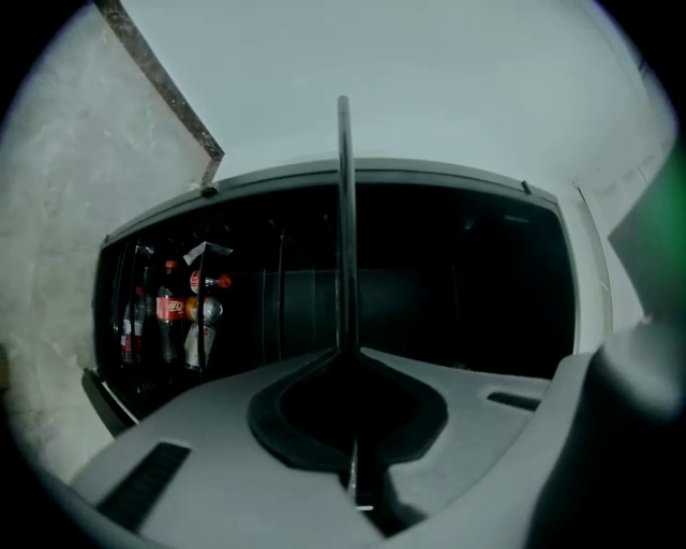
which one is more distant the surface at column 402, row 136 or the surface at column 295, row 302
The surface at column 402, row 136.

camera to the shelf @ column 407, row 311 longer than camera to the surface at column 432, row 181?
Yes.

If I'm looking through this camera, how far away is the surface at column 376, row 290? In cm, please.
41 centimetres.

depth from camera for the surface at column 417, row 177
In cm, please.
13 centimetres.

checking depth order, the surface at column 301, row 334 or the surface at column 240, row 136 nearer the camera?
The surface at column 301, row 334.

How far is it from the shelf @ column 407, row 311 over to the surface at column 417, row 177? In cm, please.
34 centimetres.

